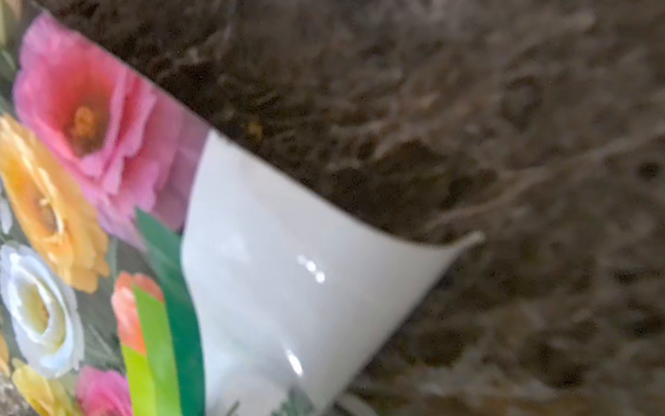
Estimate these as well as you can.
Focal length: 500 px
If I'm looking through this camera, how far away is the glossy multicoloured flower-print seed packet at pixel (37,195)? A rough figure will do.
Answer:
Close to 0.09m.
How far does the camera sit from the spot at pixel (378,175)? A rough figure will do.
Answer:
0.07m.
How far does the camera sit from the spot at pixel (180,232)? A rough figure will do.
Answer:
0.07m or so.
